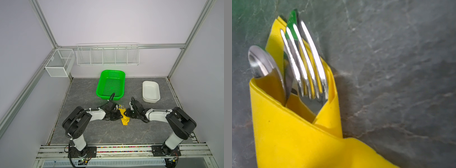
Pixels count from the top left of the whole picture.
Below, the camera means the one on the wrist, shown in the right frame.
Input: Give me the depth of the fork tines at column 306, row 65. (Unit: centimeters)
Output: I'd estimate 10.2 centimeters.
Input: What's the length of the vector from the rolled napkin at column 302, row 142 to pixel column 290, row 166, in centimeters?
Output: 1.8 centimeters
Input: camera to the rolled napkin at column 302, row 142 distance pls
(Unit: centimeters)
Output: Roughly 8.7 centimeters from the viewpoint.
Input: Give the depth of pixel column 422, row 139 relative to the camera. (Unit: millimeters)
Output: 76 millimeters or so.
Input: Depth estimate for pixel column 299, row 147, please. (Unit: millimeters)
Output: 87 millimeters.
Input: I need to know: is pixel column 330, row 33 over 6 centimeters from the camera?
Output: yes
